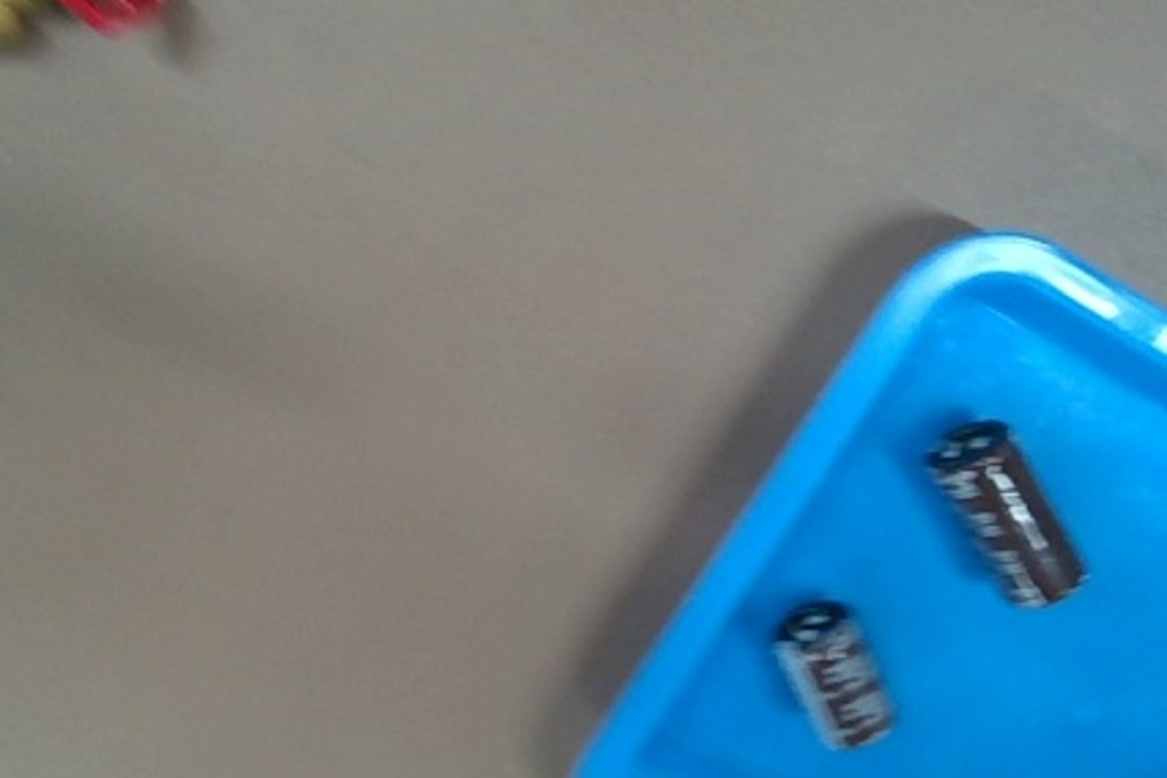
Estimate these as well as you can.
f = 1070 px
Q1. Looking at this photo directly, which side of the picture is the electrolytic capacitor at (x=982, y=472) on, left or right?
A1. right

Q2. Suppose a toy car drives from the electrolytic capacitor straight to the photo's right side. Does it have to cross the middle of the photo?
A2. no

